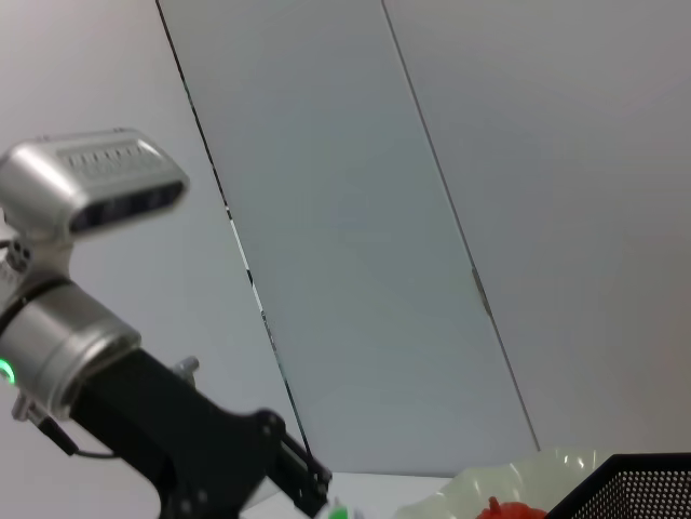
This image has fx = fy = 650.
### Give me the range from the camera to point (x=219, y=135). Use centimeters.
around 93.7 cm

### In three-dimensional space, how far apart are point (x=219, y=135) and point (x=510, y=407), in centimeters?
around 55.4 cm

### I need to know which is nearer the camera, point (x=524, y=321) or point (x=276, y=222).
point (x=524, y=321)

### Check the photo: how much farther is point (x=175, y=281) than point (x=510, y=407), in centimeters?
around 25.4 cm

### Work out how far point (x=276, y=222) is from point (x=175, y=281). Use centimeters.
around 16.6 cm

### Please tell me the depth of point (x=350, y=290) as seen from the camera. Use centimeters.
around 79.3 cm

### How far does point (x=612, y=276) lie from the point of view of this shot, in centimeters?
around 53.5 cm

